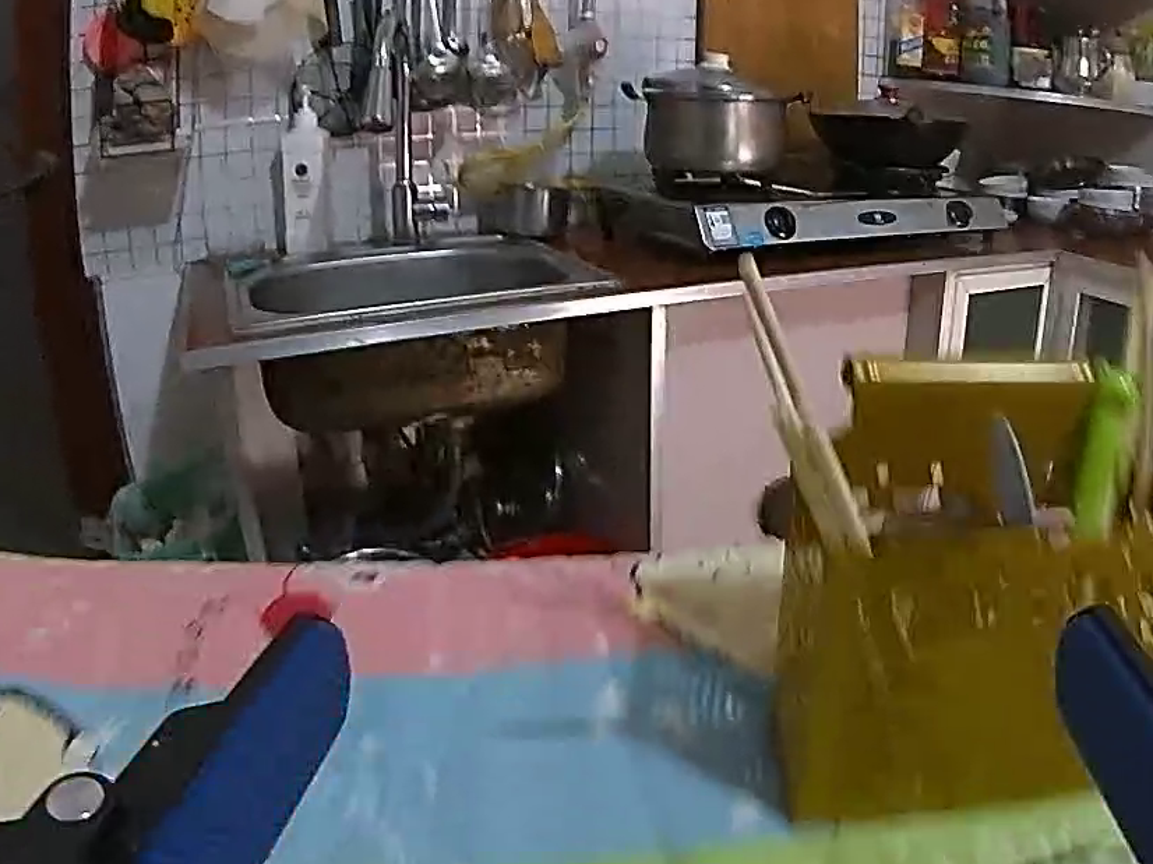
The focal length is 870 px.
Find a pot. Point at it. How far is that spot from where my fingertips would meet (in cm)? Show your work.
Where the fingertips would meet: at (695, 603), depth ≈ 13.1 cm
Pot: at (709, 122), depth ≈ 134.7 cm
Forward = object depth − fingertip depth = 134.7 − 13.1 = 121.6 cm
Right of the fingertips ≈ 2.0 cm
Down from the fingertips ≈ -44.7 cm
Total distance = √(forward² + right² + down²) = √(121.6² + 2.0² + (-44.7)²) = 129.6 cm
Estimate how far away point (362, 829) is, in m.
0.28
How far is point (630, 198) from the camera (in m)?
1.42
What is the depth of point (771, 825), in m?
0.30
